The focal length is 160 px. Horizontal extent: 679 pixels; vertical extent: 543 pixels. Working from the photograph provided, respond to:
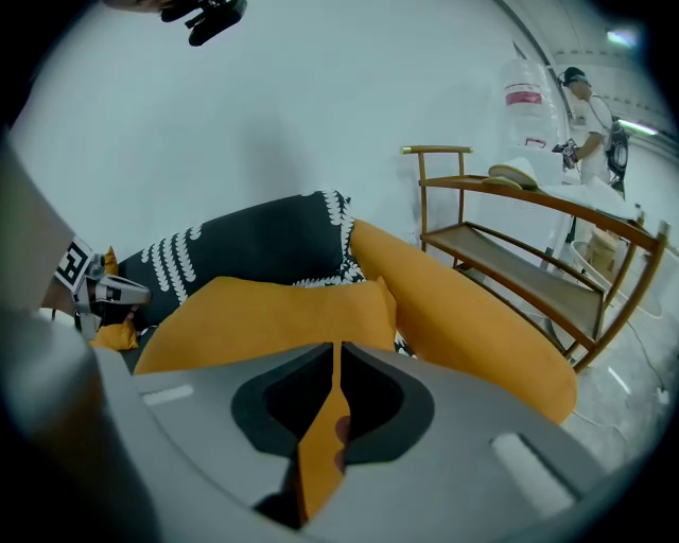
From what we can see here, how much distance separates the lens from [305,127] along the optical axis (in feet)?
1.320

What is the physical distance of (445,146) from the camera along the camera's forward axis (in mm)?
455

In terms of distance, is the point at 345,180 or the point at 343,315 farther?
the point at 345,180

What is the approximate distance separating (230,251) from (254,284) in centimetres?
18.1

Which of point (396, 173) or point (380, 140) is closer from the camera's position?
point (380, 140)

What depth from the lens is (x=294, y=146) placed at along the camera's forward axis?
42.3 centimetres

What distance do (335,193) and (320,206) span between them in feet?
0.217

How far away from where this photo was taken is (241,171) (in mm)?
409

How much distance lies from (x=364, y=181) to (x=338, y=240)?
24.3cm

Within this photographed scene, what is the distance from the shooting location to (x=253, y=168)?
0.416 meters

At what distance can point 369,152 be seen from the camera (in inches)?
19.27

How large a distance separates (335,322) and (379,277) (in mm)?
137

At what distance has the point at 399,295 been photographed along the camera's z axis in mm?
256

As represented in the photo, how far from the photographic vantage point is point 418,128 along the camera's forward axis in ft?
1.574

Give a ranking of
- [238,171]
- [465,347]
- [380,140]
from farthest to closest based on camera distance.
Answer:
[380,140]
[238,171]
[465,347]

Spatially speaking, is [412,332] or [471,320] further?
[412,332]

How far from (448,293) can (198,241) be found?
0.636 meters

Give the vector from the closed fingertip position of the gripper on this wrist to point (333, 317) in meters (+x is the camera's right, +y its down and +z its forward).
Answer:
(-0.004, 0.025, 0.122)

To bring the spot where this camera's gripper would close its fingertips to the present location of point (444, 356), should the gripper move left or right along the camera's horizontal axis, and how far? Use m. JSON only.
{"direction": "right", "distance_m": 0.140}

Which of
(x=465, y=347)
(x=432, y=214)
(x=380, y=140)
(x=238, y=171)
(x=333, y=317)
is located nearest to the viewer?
(x=465, y=347)

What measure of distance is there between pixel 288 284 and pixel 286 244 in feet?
0.424

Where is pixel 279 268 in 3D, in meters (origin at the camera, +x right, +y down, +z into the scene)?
(-0.189, 0.012, 0.470)

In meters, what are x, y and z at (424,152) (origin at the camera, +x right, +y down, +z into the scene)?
(0.290, -0.392, 0.449)

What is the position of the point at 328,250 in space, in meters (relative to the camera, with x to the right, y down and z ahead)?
(-0.040, -0.044, 0.494)

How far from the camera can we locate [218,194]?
0.415 metres

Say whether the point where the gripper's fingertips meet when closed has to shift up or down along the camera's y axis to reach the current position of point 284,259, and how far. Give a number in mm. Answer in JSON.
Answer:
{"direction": "up", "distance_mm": 70}

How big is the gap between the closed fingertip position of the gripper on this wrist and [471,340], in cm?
15.4
